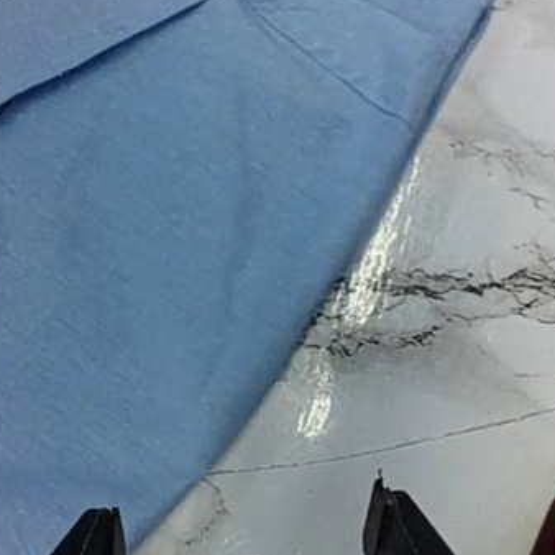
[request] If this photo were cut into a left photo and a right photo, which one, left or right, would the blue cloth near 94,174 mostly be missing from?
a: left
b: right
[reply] b
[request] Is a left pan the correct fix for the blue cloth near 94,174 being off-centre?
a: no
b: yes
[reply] b
